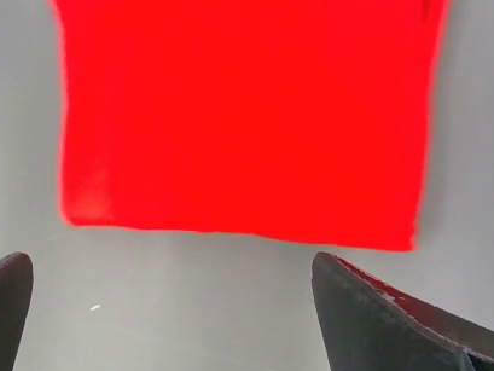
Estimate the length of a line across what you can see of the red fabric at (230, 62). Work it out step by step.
Real span ≈ 24.7 cm
Endpoints: (63, 49), (430, 78)
Span in pixels = √((430 − 63)² + (78 − 49)²) = 368 px
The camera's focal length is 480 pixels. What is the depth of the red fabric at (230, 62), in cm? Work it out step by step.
Distance = focal length × real span ÷ span in pixels = 480 × 24.7 ÷ 368 = 32.2 cm
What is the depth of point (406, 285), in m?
0.286
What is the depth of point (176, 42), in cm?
31.6
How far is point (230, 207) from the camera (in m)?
0.304
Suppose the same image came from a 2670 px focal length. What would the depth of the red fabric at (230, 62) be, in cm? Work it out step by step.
Distance = focal length × real span ÷ span in pixels = 2670 × 24.7 ÷ 368 = 179.2 cm
